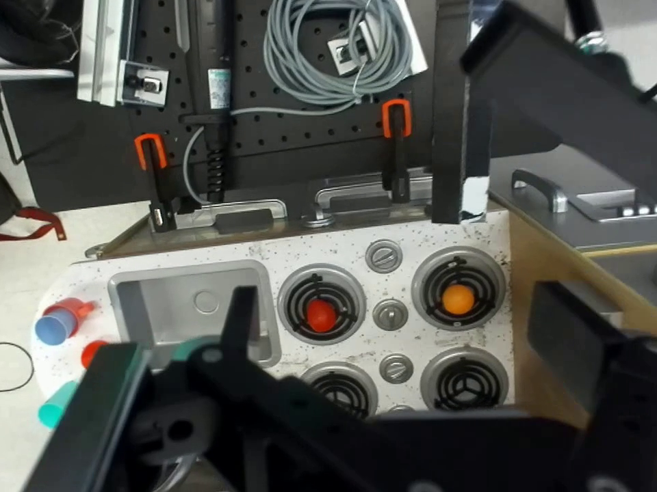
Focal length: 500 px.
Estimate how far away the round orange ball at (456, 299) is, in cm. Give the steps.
Physical size: about 4.7 cm
Opposite edges: (441, 299), (475, 299)
Apparent size = 475 - 441 = 34 px
Distance = focal length * physical size / apparent size = 500 * 4.7 / 34 = 69.1 cm
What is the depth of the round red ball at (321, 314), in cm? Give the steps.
Physical size: about 4.8 cm
Opposite edges: (321, 299), (321, 333)
Apparent size = 333 - 299 = 34 px
Distance = focal length * physical size / apparent size = 500 * 4.8 / 34 = 70.6 cm
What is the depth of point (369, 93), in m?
0.490
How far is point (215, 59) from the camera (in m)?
0.486
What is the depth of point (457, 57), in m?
0.504
